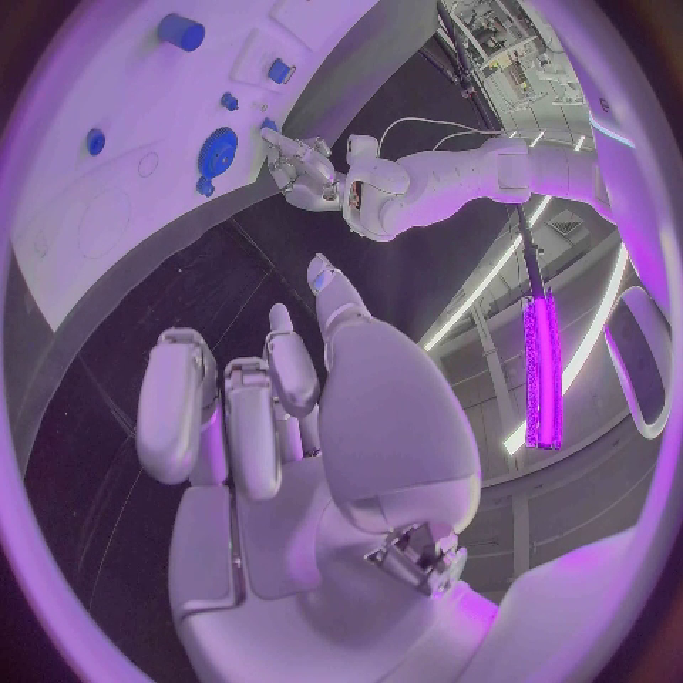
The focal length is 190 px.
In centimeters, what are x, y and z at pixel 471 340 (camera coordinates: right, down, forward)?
(212.1, 0.3, 255.4)

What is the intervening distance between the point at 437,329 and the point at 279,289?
2318mm

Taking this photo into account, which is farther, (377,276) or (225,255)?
(377,276)

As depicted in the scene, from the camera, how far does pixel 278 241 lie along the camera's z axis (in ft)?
2.974

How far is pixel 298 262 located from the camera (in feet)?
3.255

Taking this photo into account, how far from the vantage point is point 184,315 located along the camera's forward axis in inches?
23.57

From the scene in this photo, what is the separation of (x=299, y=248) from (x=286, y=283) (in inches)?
6.68

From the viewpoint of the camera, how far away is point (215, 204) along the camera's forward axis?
0.271m

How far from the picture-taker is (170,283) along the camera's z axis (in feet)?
1.812

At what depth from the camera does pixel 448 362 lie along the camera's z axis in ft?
9.214

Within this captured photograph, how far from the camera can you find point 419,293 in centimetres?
120.8

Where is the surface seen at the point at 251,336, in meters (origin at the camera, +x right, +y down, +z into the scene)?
(-0.376, -0.015, 0.814)

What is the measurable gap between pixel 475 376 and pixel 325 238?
8.727 feet

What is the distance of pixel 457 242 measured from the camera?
1.051 metres

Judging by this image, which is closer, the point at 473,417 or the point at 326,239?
the point at 326,239

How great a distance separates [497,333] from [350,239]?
2711 millimetres

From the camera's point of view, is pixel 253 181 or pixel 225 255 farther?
pixel 225 255

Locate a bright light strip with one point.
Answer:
(541, 373)
